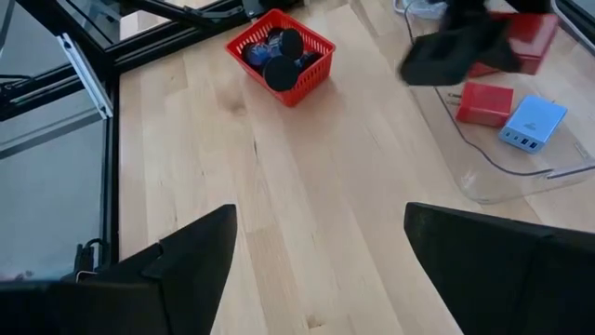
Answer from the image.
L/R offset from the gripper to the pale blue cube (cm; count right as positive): +27
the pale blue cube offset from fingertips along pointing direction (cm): 25
